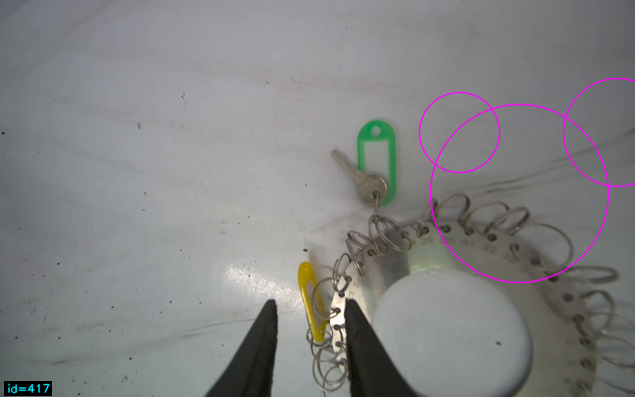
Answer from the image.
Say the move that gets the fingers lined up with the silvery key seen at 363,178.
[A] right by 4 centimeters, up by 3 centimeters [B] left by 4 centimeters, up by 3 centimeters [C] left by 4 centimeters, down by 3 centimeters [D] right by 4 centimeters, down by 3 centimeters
A
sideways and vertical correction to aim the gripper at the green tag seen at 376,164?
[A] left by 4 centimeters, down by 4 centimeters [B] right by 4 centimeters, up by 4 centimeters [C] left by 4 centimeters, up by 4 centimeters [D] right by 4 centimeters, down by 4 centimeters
B
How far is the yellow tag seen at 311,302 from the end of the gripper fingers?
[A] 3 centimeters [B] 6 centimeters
B
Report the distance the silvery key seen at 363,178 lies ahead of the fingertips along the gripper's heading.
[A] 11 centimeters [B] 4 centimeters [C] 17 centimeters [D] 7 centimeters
D
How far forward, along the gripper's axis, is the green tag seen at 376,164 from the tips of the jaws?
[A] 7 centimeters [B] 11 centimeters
A
